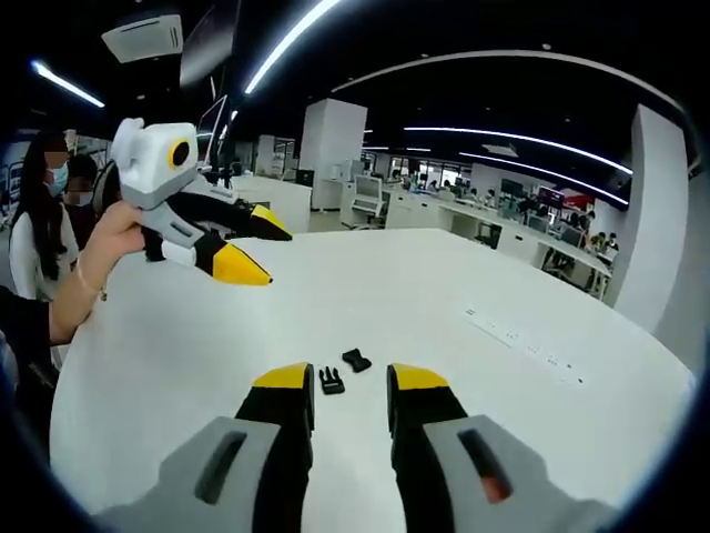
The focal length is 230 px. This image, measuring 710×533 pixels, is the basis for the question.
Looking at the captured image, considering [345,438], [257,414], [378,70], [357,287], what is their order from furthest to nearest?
[378,70] > [357,287] > [345,438] > [257,414]

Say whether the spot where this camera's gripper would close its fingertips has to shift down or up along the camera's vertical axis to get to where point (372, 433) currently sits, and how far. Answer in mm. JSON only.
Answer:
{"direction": "down", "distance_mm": 84}

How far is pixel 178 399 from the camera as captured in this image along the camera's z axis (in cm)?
14.4

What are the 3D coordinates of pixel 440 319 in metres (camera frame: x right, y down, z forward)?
(0.132, 0.081, 0.331)

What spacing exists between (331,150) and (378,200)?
193.9 centimetres

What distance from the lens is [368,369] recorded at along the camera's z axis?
0.752ft

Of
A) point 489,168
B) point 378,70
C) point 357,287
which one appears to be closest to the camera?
point 357,287

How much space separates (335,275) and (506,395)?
1.114 feet

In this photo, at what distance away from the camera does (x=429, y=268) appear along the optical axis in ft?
1.74

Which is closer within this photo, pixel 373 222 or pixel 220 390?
pixel 220 390

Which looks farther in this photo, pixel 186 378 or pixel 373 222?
pixel 373 222

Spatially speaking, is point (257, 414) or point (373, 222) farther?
point (373, 222)

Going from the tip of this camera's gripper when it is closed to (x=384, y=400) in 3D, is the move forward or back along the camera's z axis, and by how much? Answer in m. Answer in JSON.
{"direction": "forward", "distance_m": 0.064}

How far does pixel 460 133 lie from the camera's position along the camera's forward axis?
4.24m

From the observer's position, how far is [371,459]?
0.14m

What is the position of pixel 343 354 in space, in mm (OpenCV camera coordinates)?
(-11, 96, 239)

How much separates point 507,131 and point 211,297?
5.19 metres

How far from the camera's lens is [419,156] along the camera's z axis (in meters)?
4.95

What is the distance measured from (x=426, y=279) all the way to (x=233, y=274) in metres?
0.38

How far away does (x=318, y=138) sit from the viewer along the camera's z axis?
423.0cm

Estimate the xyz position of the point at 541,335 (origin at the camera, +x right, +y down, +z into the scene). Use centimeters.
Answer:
(32.3, 12.1, 29.3)

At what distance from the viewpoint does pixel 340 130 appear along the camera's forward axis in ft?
14.01

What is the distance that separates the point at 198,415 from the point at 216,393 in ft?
0.10

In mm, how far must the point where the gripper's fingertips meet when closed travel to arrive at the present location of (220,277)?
138

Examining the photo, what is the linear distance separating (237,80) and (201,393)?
499.7 centimetres

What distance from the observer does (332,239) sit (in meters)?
0.64

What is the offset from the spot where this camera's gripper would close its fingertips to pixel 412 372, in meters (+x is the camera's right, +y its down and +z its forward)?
(0.019, 0.000, -0.018)
